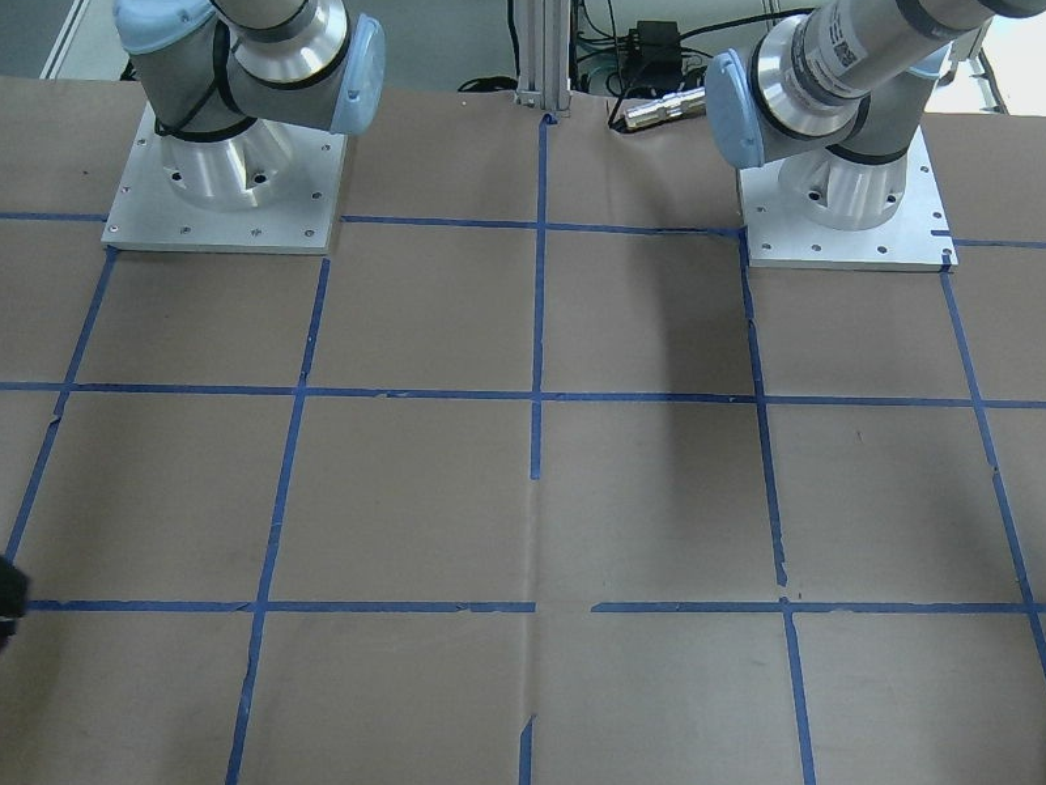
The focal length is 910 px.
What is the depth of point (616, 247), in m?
1.082
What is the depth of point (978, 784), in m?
0.791
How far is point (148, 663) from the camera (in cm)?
80.6
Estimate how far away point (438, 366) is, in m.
0.983
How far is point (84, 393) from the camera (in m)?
0.945
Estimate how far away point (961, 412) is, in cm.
98.7
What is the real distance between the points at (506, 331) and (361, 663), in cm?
39.3
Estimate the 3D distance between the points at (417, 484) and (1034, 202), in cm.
84.7
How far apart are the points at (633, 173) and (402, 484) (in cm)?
50.9
